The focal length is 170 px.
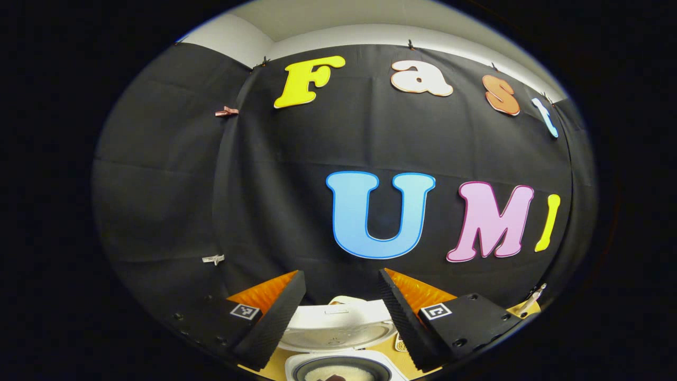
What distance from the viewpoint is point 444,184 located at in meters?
0.447

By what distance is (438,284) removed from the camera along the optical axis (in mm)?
426

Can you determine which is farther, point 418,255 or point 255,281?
point 255,281

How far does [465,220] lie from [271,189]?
675mm

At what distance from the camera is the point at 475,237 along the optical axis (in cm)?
40.0

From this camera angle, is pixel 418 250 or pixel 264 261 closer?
pixel 418 250

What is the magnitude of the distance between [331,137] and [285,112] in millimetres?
245

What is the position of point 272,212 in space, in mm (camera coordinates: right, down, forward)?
(-242, 78, 581)

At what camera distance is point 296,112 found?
22.49 inches

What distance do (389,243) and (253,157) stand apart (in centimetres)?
61.0

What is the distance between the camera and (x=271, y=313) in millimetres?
70

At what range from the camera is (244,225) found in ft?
1.965

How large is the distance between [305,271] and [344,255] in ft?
0.555

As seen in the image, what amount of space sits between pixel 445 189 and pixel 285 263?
62.6 centimetres

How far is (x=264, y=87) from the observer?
0.616 meters

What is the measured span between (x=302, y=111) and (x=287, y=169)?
26.1 cm

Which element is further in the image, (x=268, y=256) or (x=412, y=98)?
(x=268, y=256)

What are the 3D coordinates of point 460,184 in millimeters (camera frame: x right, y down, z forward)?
(380, -32, 427)

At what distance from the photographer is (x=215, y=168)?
58.1 cm

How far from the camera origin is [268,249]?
58.3cm

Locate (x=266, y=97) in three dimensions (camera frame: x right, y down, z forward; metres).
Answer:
(-0.336, -0.507, 0.610)
